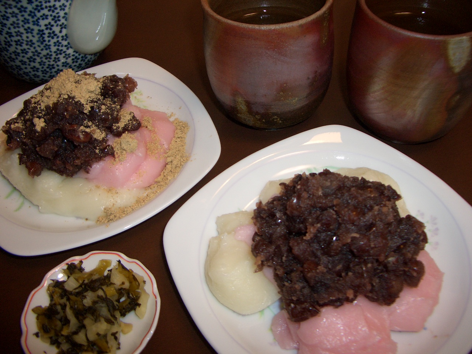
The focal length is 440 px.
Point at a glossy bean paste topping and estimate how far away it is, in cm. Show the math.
Pixel: (337, 243)
Endpoints: (253, 236), (422, 249)
Size in the image = √((422 - 253)² + (249 - 236)²) = 169 px
True size ≈ 8.0 cm
Depth = focal length · true size / size in the image = 440 · 8.0 / 169 = 20.8 cm
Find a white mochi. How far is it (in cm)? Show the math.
Pixel: (242, 259)
Endpoints: (209, 287), (374, 170)
Size in the image = √((374 - 209)² + (287 - 170)²) = 202 px
True size ≈ 10.2 cm
Depth = focal length · true size / size in the image = 440 · 10.2 / 202 = 22.2 cm
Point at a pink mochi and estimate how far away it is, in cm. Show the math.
Pixel: (138, 159)
Endpoints: (107, 186), (168, 119)
Size in the image = √((168 - 107)² + (186 - 119)²) = 91 px
True size ≈ 5.9 cm
Depth = focal length · true size / size in the image = 440 · 5.9 / 91 = 28.5 cm
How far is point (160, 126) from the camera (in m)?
0.30
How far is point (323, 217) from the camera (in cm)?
20.7
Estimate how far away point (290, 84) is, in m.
0.26
